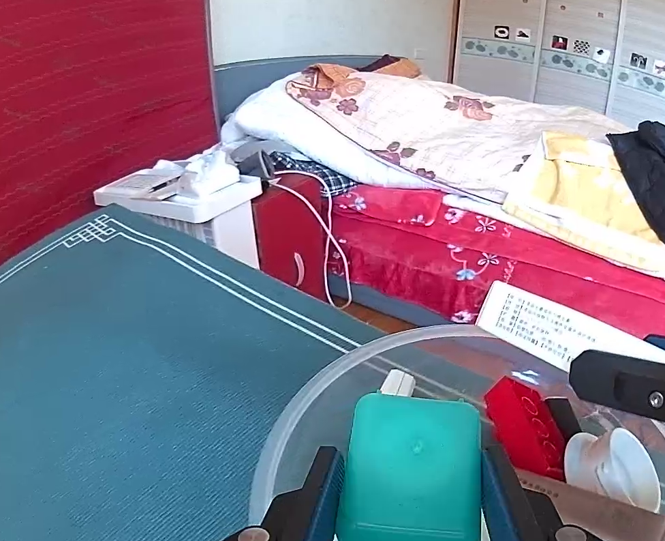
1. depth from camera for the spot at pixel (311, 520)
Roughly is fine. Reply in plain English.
7 centimeters or so.
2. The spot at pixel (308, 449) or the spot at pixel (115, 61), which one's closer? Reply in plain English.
I'd say the spot at pixel (308, 449).
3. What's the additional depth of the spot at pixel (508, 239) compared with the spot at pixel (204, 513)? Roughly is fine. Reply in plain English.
96 centimeters farther.
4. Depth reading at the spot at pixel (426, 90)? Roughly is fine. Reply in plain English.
I'd say 152 centimeters.
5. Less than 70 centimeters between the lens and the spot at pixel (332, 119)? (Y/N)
N
